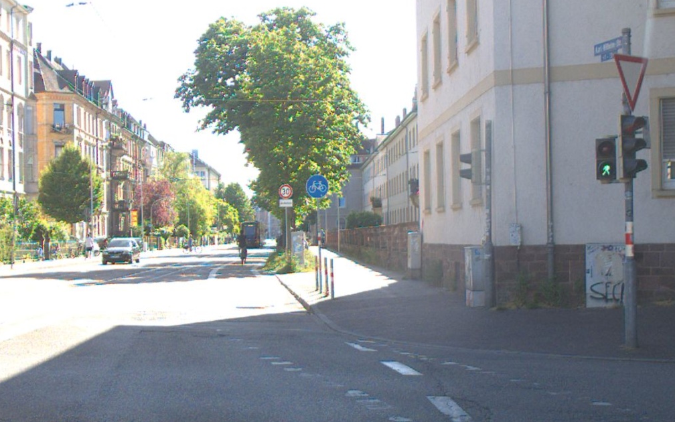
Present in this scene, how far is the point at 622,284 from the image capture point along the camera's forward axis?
61.8 ft

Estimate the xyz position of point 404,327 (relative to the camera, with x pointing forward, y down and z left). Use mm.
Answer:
(18508, 1890, -1142)

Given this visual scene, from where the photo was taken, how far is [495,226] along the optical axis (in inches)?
795

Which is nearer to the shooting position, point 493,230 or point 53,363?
point 53,363

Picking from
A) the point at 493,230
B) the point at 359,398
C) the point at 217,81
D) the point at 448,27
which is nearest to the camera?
the point at 359,398

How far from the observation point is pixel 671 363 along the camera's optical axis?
13211 mm

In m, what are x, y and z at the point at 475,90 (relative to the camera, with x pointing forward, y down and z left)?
(21.91, -2.31, -2.78)

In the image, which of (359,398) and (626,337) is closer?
(359,398)

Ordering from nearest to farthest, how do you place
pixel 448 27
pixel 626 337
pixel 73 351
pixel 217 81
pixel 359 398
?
pixel 359 398 < pixel 73 351 < pixel 626 337 < pixel 448 27 < pixel 217 81

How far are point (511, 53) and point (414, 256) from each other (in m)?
12.1

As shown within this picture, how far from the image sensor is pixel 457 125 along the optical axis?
24.4 m

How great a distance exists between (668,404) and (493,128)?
10804mm

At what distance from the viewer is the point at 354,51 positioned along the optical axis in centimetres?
6014

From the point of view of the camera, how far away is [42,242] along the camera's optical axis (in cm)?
6955

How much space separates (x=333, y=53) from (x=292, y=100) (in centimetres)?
1076

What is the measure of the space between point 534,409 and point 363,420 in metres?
1.65

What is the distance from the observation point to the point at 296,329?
60.7ft

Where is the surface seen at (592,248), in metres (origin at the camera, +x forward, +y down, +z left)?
(18.97, 0.64, -4.43)

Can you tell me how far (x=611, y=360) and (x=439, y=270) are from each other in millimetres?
13329

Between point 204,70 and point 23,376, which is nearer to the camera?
point 23,376

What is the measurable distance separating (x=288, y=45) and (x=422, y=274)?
20.8 meters

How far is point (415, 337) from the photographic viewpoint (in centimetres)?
1709

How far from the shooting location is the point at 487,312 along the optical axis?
63.1 feet
